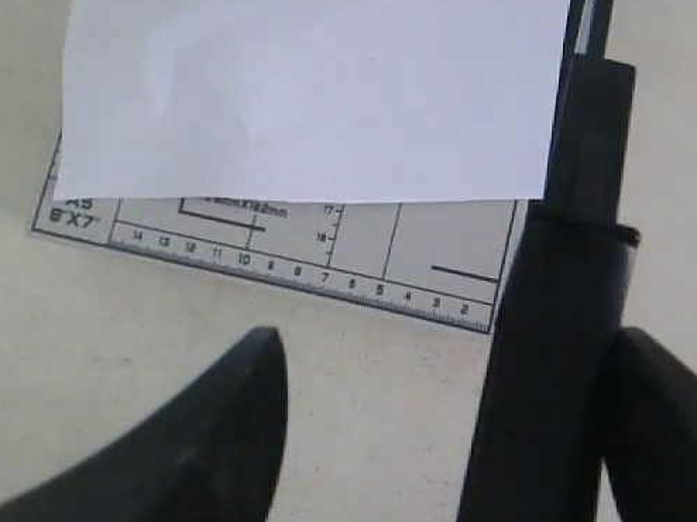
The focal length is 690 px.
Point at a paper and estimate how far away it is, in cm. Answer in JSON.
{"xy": [289, 59], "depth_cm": 25.4}
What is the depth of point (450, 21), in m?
0.252
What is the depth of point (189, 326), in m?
0.285
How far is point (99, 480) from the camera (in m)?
0.072
